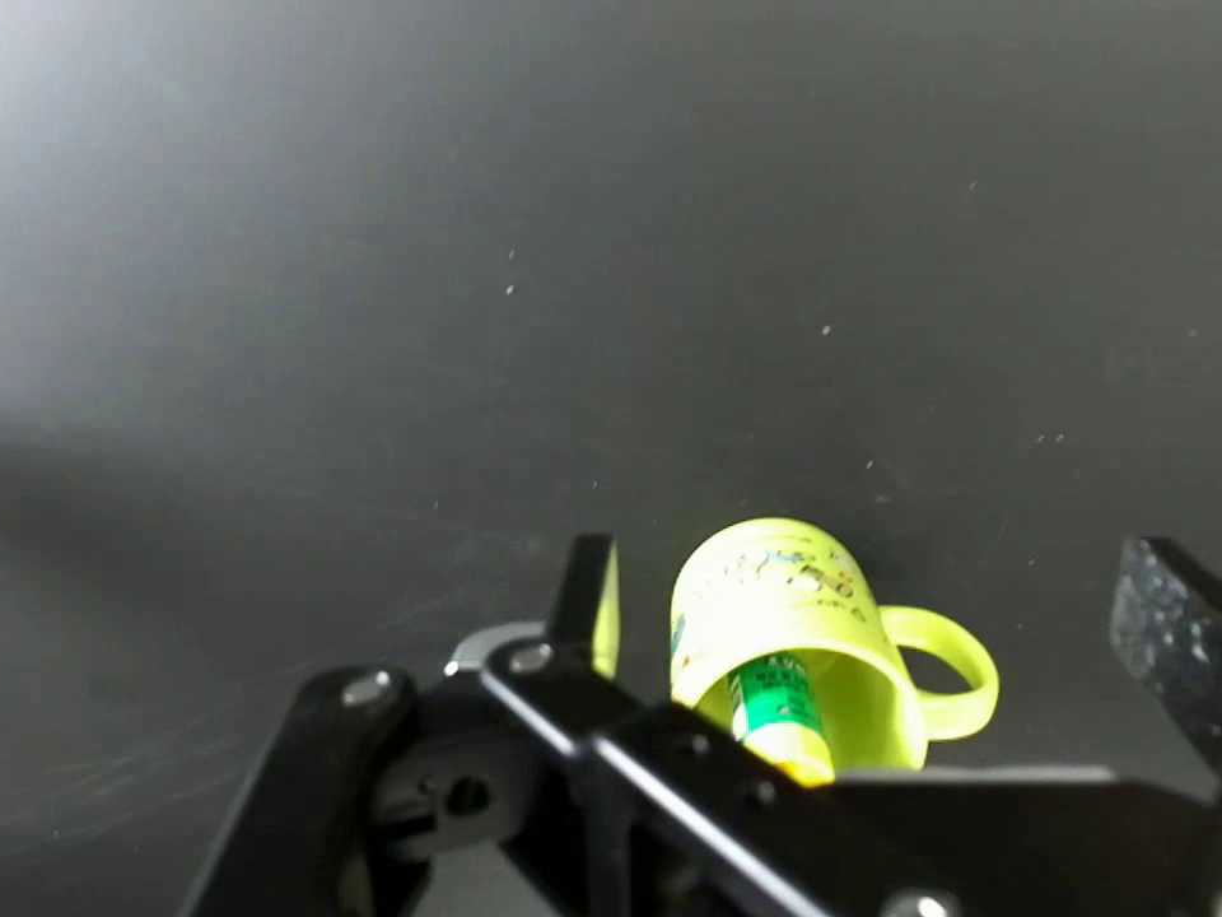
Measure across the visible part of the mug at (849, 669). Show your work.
True size ≈ 12.3 cm
Edges: (677, 577), (970, 734)
Size in pixels = √((970 − 677)² + (734 − 577)²) = 332 px
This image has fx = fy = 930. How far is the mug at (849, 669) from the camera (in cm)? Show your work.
Depth = focal length × true size / size in pixels = 930 × 12.3 / 332 = 34.5 cm
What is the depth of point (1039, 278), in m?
0.358
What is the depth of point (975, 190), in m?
0.345
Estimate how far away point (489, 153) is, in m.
0.334
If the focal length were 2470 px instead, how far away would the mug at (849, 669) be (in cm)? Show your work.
Depth = focal length × true size / size in pixels = 2470 × 12.3 / 332 = 91.5 cm
